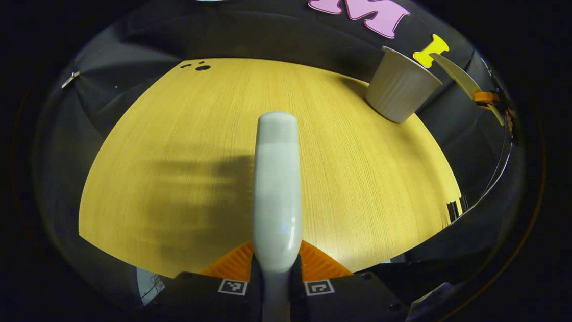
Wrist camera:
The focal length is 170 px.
Prompt: What's the difference between how far the spot at (187, 128) is and how far the spot at (206, 192) is from the camera?
Response: 2.2in

Prompt: What's the difference between how far the spot at (232, 95) is and how far the spot at (279, 241) is from the camera?
Response: 9.6in

Prompt: What's the difference between how far the spot at (381, 136) is and how far the spot at (406, 175) is from the camera?
Response: 2.3in

